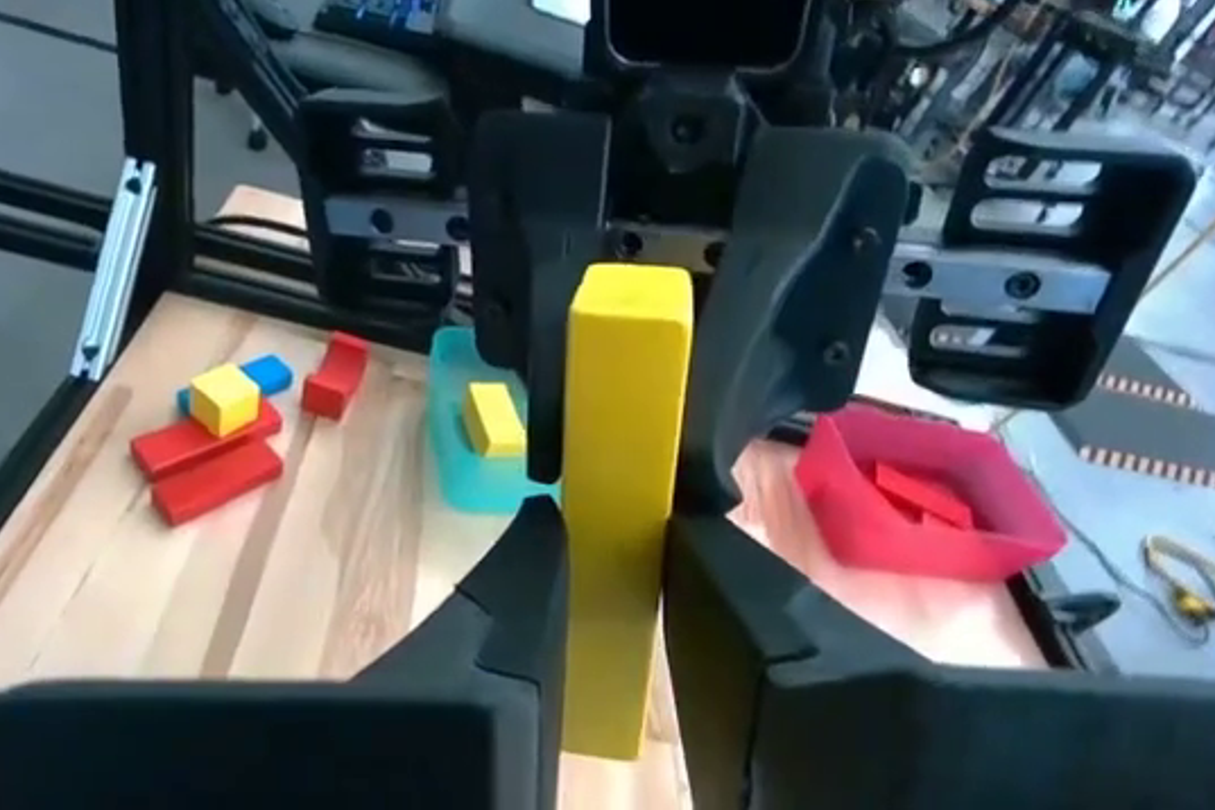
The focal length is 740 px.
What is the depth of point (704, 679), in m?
0.080
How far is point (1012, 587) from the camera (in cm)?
61.2
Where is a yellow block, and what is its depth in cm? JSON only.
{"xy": [630, 335], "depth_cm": 8.9}
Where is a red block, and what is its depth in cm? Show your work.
Pixel: (191, 492)
Opposite edges: (156, 509), (276, 455)
Apparent size = √((276 − 156)² + (509 − 455)²) = 132 px
True size ≈ 7.6 cm
Depth = focal length × true size / apparent size = 740 × 7.6 / 132 = 42.6 cm
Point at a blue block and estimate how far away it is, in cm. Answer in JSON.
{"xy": [268, 369], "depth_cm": 51.6}
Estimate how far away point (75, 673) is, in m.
0.359
